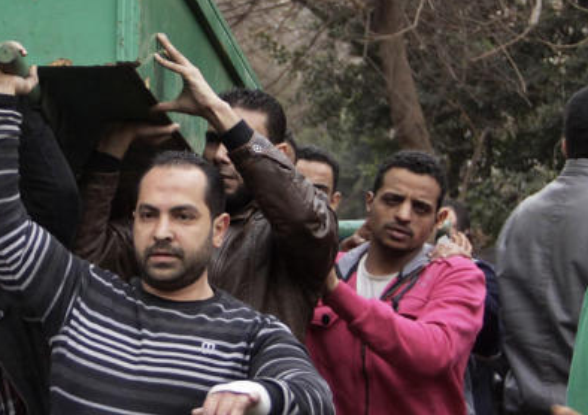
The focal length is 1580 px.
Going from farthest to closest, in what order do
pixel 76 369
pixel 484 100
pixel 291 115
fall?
pixel 291 115, pixel 484 100, pixel 76 369

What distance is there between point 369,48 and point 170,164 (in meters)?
11.5

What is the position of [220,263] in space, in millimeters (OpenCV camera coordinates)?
(-216, 164, 4631)

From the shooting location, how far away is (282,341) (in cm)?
387

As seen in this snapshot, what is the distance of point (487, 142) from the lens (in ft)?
56.6

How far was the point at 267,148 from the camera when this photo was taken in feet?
13.9

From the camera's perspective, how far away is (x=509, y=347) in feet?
17.2

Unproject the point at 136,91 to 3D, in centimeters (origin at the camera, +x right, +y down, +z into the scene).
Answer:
(-40, -30, 403)

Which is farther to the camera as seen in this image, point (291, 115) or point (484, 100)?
point (291, 115)

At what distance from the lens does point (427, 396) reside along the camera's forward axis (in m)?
4.92

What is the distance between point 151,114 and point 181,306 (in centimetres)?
67

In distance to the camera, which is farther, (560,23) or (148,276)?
(560,23)

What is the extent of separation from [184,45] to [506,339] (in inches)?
59.1

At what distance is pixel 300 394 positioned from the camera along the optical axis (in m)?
3.58

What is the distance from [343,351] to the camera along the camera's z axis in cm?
489

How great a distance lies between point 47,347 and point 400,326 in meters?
1.16

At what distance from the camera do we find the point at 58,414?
12.3 ft

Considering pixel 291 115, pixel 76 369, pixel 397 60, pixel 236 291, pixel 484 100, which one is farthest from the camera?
pixel 291 115

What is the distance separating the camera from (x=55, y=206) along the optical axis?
13.3 ft

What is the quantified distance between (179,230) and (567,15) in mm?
13581

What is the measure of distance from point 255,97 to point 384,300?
0.77 m

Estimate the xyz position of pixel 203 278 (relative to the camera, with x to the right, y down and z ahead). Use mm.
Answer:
(-227, 178, 3974)

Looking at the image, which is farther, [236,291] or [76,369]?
[236,291]
